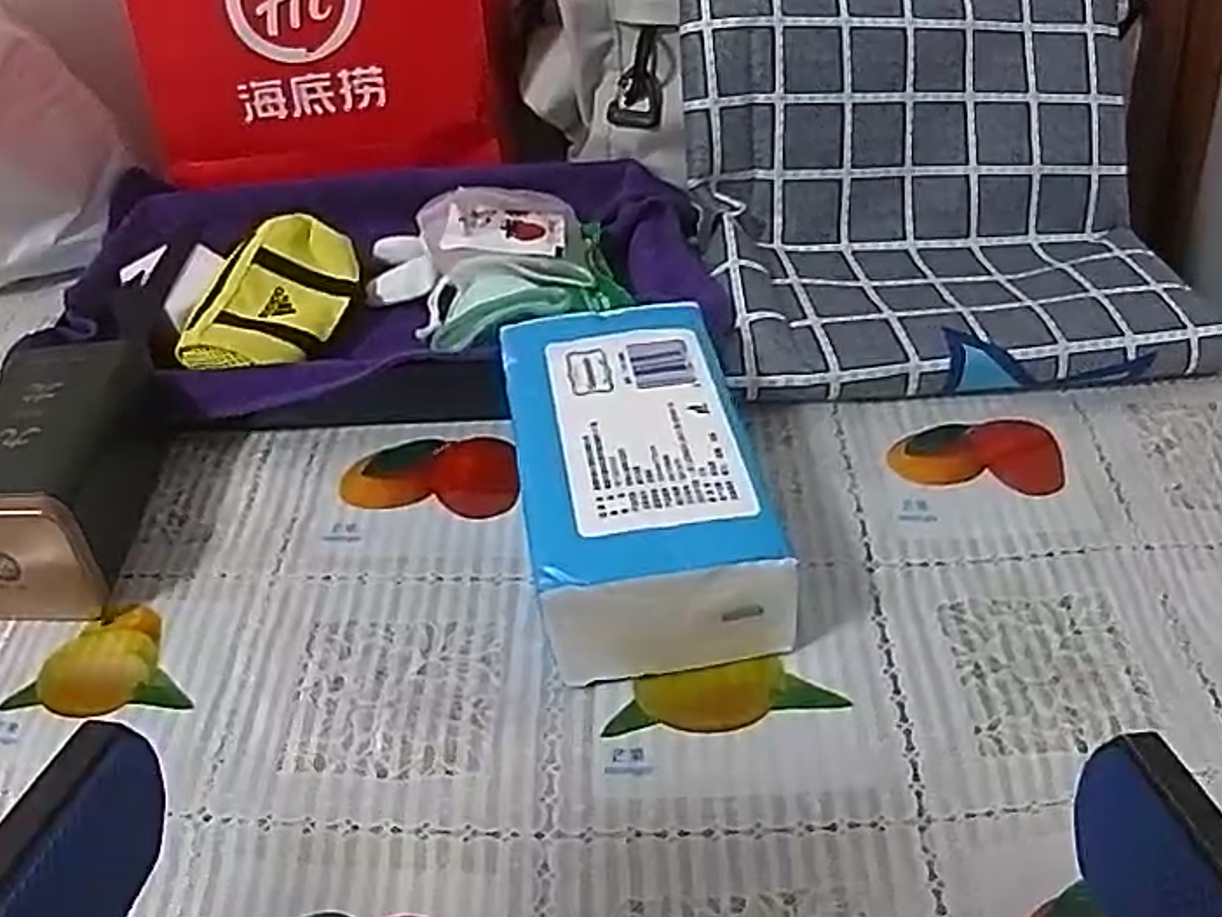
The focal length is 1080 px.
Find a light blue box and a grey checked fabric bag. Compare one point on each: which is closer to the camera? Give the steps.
Light blue box: pixel (663, 558), depth: about 35.6 cm
Grey checked fabric bag: pixel (895, 61), depth: about 56.7 cm
Depths: 35.6 < 56.7
Closer: light blue box
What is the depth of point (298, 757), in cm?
36.1
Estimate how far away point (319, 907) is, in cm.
31.6
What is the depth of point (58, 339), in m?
0.52
